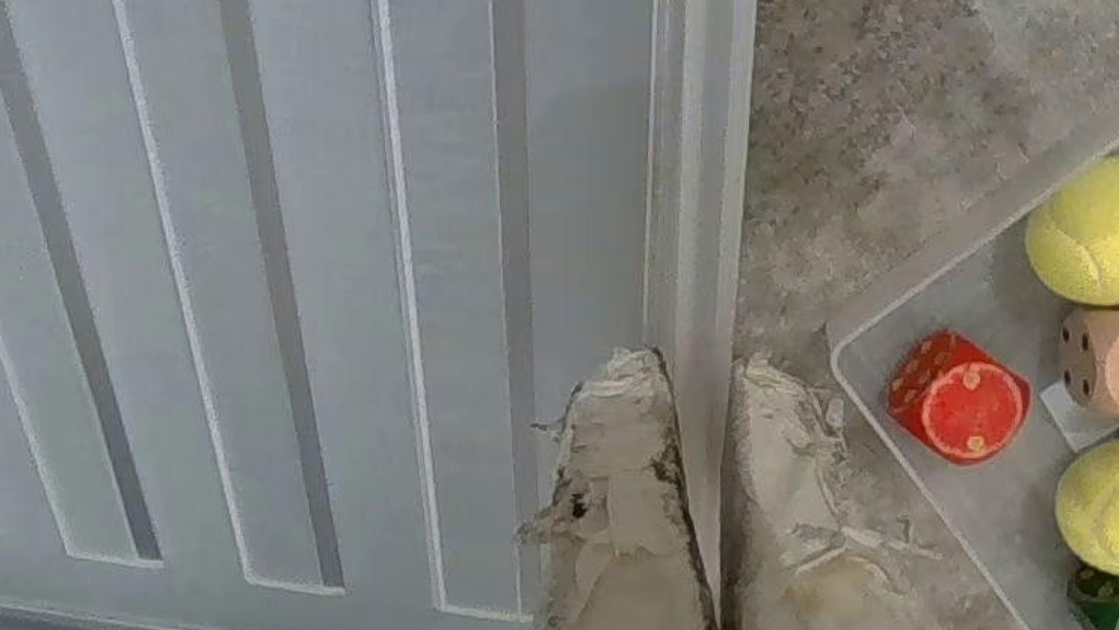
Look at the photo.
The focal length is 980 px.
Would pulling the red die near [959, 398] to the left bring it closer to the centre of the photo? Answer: Yes.
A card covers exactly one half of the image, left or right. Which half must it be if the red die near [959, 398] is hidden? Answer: Right.
